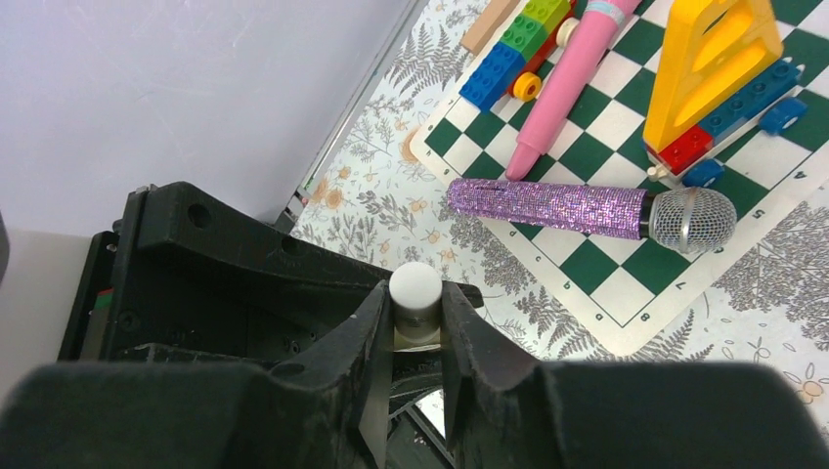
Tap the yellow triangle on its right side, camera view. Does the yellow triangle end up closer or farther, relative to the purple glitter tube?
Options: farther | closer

closer

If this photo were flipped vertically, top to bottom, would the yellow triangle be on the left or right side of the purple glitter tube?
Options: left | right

right

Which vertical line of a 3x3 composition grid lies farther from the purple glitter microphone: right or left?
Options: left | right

left

